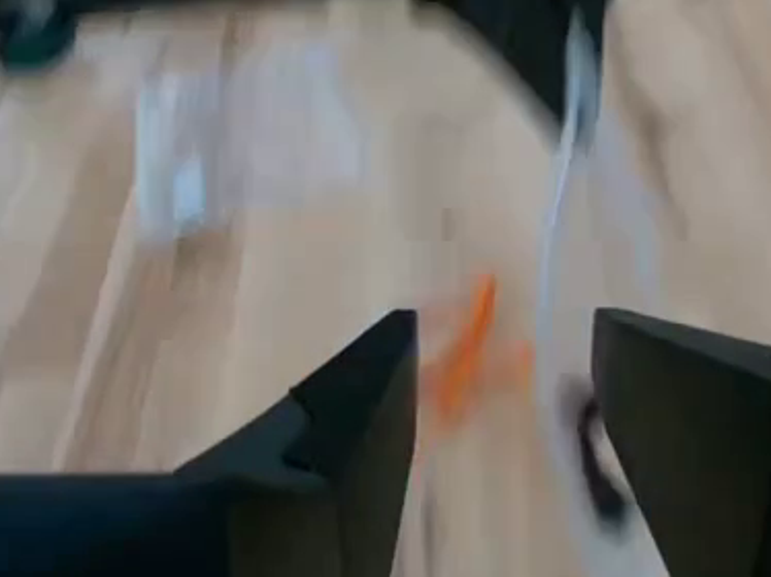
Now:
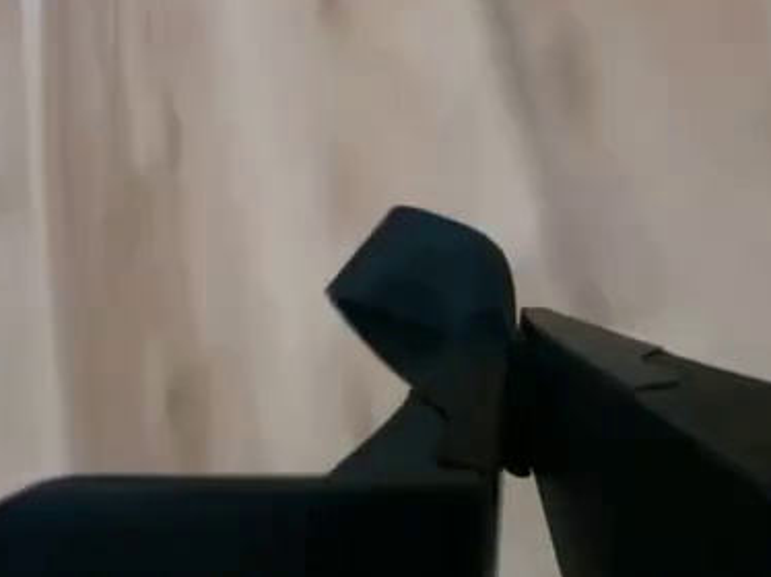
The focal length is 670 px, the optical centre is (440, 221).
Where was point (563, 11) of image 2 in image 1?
[437, 477]
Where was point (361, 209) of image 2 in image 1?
out of view
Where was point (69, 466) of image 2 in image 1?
out of view
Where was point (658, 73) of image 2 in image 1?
[487, 541]
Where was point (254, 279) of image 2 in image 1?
out of view
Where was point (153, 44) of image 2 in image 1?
[160, 424]
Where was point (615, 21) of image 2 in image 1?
[468, 494]
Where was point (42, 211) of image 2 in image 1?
hidden
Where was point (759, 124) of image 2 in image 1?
out of view
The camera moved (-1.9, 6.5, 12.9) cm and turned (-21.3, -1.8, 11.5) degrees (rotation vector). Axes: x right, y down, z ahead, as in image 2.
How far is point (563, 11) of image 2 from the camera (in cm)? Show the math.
Same point in image 1: (437, 477)
Lens distortion: small
Without the rotation = (437, 477) rotated by (21.3, 1.8, -11.5) degrees = (481, 212)
Disparity in y = 212 − 11 = 201 px
Pixels from centre = 212 − 221 = -9 px
Depth = (focal length × move down − pixels from centre × move ahead) / disparity = (670 × 6.5 − (-9) × 12.9) / 201 = (4355 − (-116.1)) / 201 = 4471.1 / 201 = 22.2 cm
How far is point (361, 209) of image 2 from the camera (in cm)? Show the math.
Same point in image 1: out of view, so can't triangulate
Depth ≈ 21.7 cm
